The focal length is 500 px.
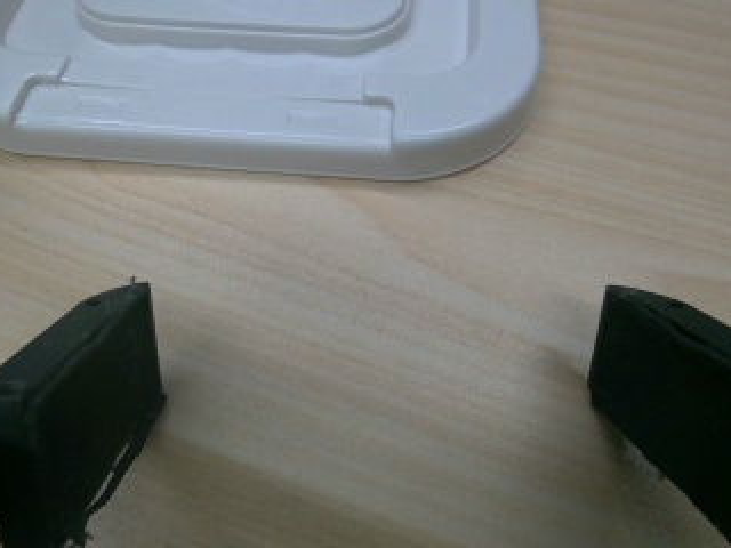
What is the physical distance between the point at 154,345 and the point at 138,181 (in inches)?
2.30

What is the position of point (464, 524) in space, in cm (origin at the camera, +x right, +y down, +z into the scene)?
(1.8, 4.5, 9.0)

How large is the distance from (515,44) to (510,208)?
0.04 m

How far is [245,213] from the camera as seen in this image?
4.66 inches

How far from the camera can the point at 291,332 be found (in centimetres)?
10.5

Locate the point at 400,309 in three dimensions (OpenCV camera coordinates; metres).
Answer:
(0.007, 0.008, 0.109)

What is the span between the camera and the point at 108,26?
5.22 inches

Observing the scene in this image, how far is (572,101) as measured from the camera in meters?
0.14

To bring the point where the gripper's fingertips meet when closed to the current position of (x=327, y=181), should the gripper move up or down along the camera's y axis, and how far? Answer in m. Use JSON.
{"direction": "up", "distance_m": 0.030}

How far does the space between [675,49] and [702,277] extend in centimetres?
7.9

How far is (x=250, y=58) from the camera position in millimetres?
135

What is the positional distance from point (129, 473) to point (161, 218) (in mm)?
58

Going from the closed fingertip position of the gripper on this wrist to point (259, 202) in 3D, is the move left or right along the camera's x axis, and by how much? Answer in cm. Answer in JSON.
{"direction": "left", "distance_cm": 2.6}

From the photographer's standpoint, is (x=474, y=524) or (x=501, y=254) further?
(x=501, y=254)

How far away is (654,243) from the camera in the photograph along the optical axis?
0.398 feet

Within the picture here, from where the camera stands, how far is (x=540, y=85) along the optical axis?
0.14 meters

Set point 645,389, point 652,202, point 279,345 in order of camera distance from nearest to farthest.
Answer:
1. point 645,389
2. point 279,345
3. point 652,202

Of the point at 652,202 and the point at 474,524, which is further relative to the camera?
the point at 652,202

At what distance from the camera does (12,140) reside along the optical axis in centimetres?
11.8

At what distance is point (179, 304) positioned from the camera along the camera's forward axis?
10.6 cm

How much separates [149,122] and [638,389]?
0.12m

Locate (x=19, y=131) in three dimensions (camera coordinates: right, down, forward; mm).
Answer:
(-85, -35, 115)

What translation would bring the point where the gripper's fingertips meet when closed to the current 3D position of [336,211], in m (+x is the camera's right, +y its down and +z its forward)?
(-0.007, -0.022, 0.007)

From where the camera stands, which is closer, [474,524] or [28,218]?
[474,524]

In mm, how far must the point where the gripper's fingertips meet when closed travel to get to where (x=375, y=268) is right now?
8

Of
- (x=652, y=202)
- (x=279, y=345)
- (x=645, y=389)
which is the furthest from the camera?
(x=652, y=202)

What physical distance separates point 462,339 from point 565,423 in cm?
2.5
